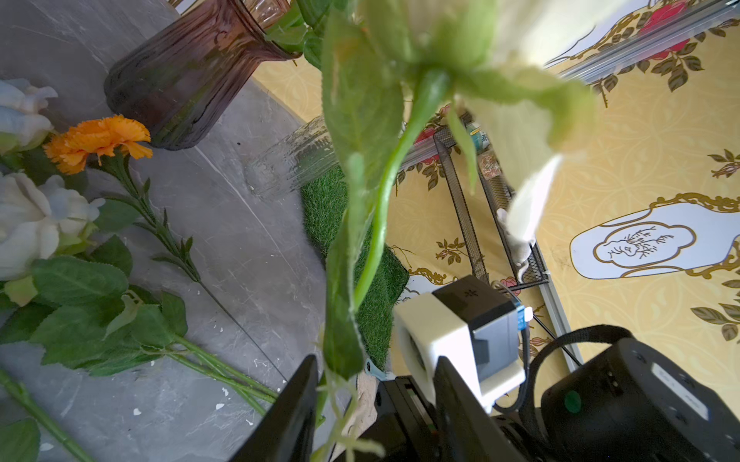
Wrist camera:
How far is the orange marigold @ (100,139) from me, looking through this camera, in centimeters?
About 23.8 cm from the camera.
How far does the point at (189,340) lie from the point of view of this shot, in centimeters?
Depth: 29.6 cm.
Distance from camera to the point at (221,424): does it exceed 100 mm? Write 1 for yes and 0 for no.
1
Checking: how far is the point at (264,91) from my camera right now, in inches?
Its depth is about 21.7 in.
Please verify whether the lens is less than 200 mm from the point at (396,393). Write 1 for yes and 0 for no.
1
